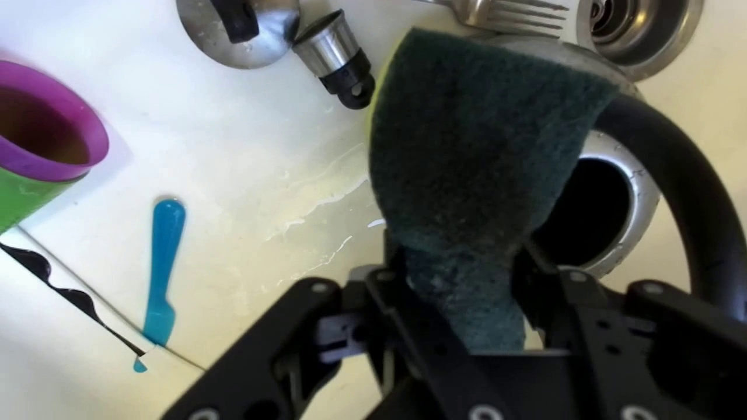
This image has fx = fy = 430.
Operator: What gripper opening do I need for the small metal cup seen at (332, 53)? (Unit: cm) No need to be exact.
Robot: 4 cm
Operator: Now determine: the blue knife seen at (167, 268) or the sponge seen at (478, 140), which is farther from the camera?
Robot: the blue knife
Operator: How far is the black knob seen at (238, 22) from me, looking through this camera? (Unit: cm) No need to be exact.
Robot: 24 cm
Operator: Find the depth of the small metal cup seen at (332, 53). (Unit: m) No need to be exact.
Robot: 0.27 m
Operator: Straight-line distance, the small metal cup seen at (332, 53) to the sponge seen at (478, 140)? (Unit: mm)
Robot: 183 mm
